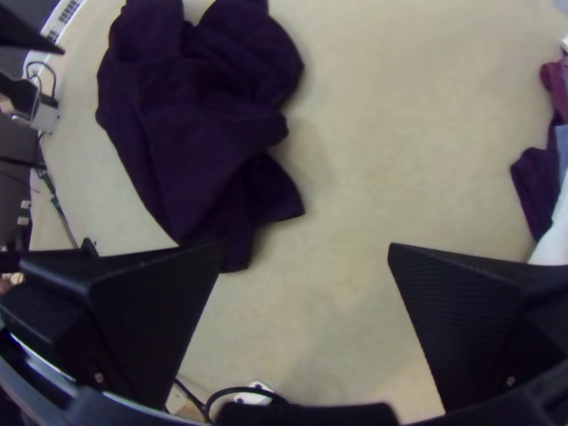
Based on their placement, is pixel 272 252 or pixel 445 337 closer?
pixel 445 337

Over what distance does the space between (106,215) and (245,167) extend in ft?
0.80

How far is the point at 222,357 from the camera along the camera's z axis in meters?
0.28

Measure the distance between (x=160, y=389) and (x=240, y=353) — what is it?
232 millimetres

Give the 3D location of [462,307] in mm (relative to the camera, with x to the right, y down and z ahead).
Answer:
(46, 27, 58)

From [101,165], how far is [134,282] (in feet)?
1.25

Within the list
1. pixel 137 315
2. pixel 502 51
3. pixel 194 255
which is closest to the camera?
pixel 137 315

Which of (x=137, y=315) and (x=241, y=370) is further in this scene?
(x=241, y=370)

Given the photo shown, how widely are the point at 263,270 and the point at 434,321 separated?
0.20m

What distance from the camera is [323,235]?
248 mm

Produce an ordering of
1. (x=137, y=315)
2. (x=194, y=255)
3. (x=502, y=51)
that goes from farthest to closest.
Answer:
1. (x=502, y=51)
2. (x=194, y=255)
3. (x=137, y=315)

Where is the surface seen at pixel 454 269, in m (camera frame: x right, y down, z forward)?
(0.045, 0.017, 0.062)

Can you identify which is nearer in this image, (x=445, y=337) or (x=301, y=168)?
(x=445, y=337)

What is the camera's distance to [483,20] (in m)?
0.19

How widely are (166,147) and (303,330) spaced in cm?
21.3

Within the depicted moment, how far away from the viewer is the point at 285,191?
24.4 centimetres

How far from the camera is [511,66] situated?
7.31 inches

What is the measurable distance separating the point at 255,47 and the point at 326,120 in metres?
0.11

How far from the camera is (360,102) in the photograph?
23.7 centimetres

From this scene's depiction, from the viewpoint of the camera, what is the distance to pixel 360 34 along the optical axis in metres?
0.23

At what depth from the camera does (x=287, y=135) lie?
0.25 metres

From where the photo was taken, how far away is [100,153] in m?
0.34

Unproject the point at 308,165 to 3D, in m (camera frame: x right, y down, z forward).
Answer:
(0.023, -0.045, 0.251)
